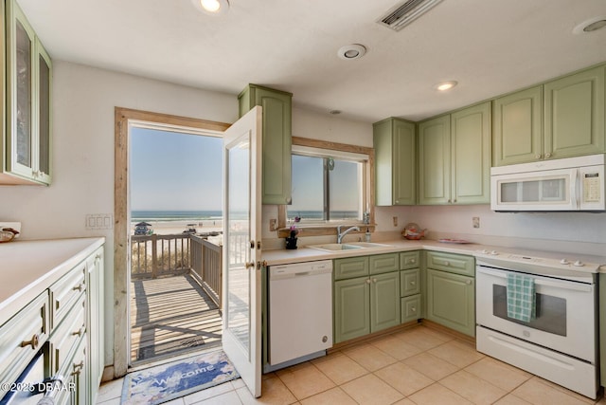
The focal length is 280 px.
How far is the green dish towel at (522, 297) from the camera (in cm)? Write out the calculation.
Opposite edges: (521, 274), (521, 321)
Actual size ≈ 38.0 cm
Size in the image = 321 - 274 = 47 px
Distance = focal length * actual size / size in the image = 280 * 38.0 / 47 = 226.4 cm
